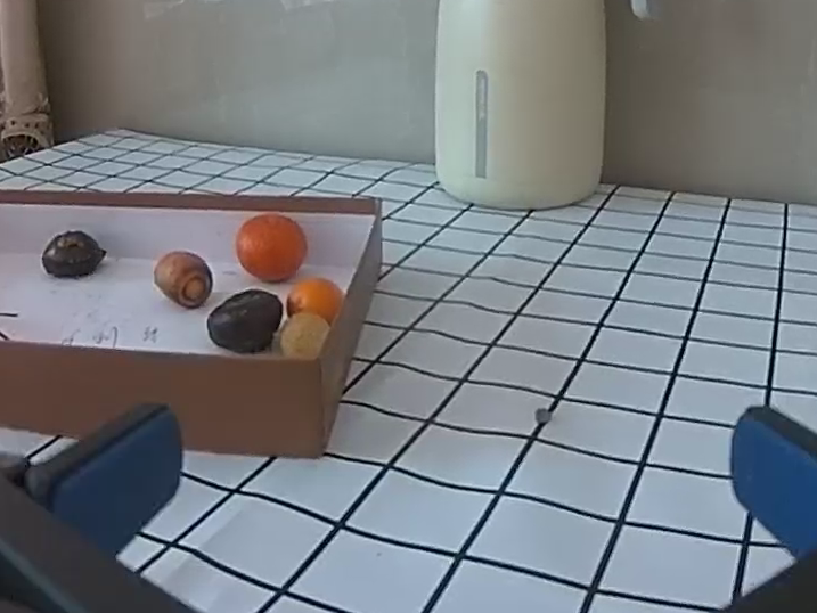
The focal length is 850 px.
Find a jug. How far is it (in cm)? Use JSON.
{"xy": [522, 21], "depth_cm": 60.6}
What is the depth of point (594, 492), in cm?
31.5
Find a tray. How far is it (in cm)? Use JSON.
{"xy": [47, 354], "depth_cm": 32.4}
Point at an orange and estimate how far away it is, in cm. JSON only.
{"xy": [268, 246], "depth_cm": 49.6}
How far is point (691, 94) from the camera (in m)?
0.684
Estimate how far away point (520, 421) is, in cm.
36.5
